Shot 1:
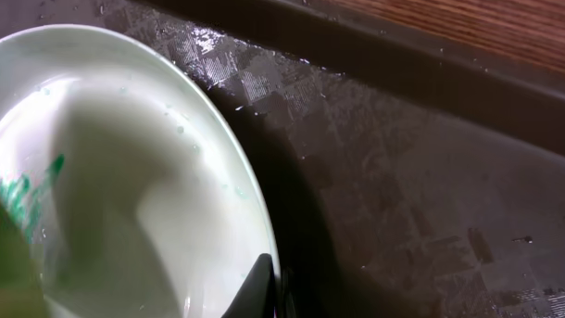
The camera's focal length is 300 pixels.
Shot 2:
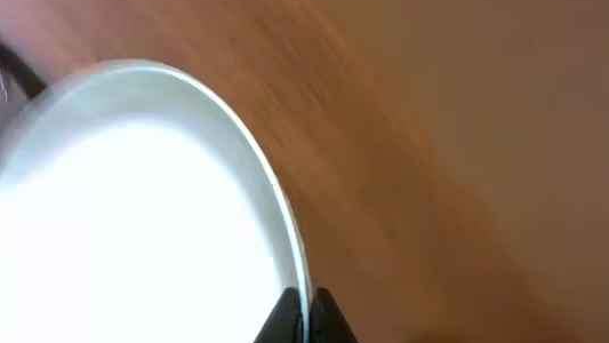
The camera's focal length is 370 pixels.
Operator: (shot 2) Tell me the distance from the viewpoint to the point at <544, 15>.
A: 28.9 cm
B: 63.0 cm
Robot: A
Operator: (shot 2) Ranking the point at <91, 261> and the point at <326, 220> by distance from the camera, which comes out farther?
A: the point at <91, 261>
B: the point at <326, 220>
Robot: B
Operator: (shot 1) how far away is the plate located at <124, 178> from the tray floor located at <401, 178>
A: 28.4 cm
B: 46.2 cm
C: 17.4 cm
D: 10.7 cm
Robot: D
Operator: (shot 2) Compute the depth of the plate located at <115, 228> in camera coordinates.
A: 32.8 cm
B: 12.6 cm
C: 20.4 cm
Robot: B
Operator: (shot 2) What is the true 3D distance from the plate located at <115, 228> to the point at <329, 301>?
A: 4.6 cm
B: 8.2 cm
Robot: B
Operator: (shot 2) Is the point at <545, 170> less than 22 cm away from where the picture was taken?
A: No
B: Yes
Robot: A
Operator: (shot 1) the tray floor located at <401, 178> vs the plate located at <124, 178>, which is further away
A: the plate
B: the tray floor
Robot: A
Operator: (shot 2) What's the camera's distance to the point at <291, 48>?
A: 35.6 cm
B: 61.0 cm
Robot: A
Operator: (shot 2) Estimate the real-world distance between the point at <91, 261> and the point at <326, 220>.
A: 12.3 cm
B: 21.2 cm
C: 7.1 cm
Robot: B
